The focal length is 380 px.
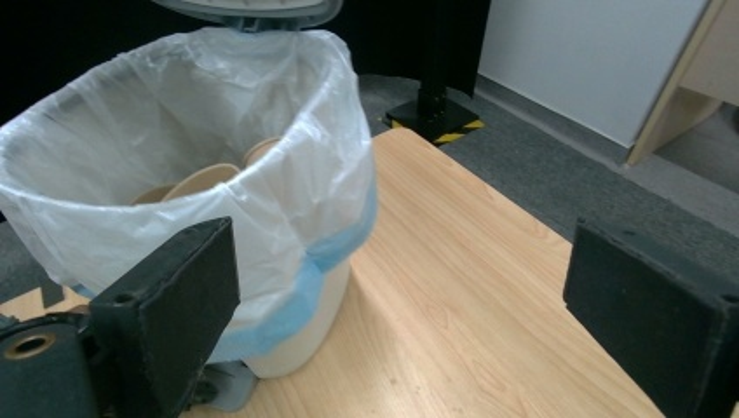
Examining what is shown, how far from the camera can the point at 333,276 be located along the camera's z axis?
1.179ft

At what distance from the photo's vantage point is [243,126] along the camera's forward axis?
35.2 cm

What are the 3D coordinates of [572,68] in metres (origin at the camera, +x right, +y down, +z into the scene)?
(0.765, -0.526, 1.409)

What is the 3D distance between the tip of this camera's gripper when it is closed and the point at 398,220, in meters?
0.374

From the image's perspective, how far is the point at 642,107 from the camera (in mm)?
1270

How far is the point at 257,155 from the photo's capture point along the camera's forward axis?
0.327 metres

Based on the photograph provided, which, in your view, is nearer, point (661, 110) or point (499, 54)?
point (661, 110)

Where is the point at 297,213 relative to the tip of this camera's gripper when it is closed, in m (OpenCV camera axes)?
(-0.052, -0.004, 0.116)

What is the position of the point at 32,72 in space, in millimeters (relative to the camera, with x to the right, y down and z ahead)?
(-915, -373, 1026)

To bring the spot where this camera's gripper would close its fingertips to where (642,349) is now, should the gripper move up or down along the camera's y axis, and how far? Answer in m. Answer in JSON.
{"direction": "down", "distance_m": 0.020}

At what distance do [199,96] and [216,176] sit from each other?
0.123m

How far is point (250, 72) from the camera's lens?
31.2 centimetres

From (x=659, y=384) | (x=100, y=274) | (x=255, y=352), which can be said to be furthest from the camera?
(x=255, y=352)

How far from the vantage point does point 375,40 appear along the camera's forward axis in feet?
5.380

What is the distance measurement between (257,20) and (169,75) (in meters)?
0.090

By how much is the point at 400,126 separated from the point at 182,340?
5.526 ft

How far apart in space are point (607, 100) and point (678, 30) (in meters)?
0.293

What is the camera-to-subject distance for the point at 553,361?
13.72 inches

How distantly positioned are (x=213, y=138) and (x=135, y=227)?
21.9 centimetres

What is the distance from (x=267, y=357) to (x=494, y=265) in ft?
0.851

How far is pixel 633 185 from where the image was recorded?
4.330 ft

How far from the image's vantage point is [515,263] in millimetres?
426

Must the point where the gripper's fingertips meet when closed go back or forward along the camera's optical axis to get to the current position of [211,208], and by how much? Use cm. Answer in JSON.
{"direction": "forward", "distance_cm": 6.5}

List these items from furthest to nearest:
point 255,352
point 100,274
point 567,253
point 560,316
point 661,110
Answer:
point 661,110 → point 567,253 → point 560,316 → point 255,352 → point 100,274

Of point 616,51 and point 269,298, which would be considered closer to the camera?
point 269,298

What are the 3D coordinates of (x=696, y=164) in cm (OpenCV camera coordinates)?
(119.4, -16.2, 136.8)

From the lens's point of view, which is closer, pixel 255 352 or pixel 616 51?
pixel 255 352
